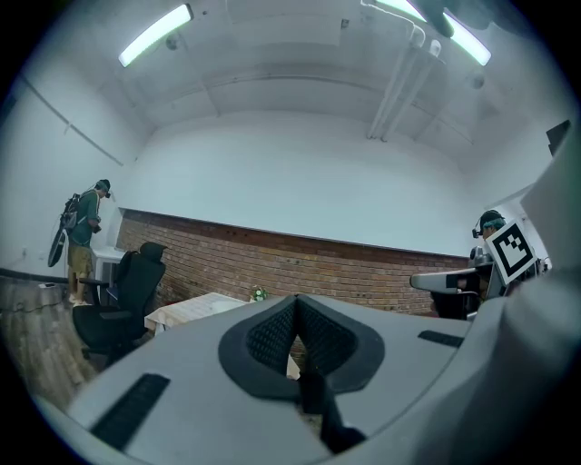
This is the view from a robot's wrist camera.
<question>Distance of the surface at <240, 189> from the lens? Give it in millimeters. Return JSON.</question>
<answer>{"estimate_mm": 1264}</answer>
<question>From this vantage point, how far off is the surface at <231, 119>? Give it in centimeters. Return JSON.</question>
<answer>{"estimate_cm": 153.5}</answer>
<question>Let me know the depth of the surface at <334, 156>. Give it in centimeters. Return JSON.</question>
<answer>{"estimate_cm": 134.1}</answer>
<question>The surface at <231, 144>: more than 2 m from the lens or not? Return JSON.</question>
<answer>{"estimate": false}</answer>
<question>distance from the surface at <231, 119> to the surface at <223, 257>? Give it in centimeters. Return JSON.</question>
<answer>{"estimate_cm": 187.0}</answer>
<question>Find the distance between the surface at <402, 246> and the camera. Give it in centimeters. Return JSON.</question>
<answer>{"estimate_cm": 113.2}</answer>
